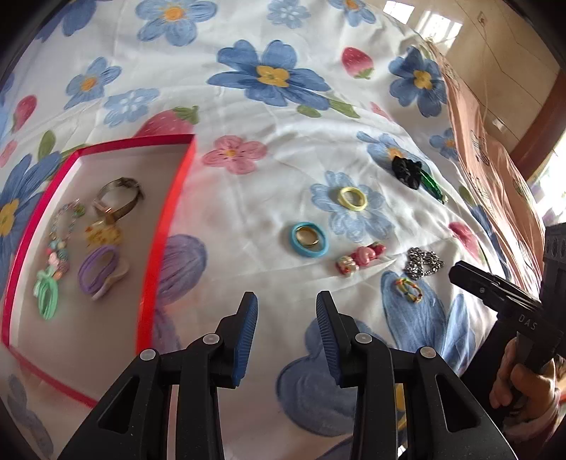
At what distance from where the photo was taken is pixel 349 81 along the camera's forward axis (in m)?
0.480

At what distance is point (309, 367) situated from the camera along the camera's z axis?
0.137 m

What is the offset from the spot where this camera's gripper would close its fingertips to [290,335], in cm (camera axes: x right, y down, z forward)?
(0.3, 3.4, 2.2)

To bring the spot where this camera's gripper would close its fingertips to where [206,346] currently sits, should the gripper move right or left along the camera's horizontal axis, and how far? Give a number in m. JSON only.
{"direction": "left", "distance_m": 0.030}

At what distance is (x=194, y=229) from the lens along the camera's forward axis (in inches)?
7.49

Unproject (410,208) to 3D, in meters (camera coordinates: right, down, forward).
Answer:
(0.187, -0.052, 0.290)

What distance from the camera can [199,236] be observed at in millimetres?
187

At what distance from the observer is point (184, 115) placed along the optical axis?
0.275 m

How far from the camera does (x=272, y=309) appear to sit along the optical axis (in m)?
0.162

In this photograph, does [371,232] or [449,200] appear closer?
[371,232]

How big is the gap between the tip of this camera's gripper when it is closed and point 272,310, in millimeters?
37

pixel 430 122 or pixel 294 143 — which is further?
pixel 430 122

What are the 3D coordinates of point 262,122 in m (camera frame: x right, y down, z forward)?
(-0.037, -0.183, 0.297)

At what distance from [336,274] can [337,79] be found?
0.553 meters

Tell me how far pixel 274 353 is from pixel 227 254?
9.0 cm

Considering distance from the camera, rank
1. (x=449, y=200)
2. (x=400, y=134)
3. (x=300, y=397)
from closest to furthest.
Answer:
(x=300, y=397) < (x=449, y=200) < (x=400, y=134)

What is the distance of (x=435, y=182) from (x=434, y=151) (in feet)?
1.030

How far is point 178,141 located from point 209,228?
136mm

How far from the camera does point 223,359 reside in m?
0.069

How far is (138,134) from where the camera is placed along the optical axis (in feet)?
0.821

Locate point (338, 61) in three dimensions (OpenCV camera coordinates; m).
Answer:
(0.144, -0.506, 0.441)

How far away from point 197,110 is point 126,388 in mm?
365

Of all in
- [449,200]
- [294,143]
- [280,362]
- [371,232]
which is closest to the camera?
[280,362]

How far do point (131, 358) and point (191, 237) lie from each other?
119 millimetres

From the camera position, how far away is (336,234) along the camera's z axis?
8.84 inches

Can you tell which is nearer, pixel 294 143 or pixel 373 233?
pixel 373 233

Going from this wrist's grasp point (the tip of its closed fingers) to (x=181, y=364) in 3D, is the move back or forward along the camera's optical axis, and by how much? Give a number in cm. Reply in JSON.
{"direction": "back", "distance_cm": 7.0}
